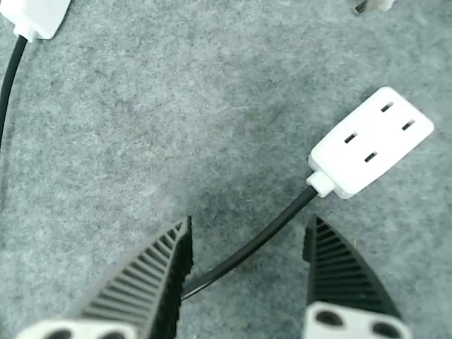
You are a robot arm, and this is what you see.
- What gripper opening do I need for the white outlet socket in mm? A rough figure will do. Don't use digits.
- Thirty millimetres.
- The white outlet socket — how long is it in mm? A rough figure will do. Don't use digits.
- Forty-nine millimetres.
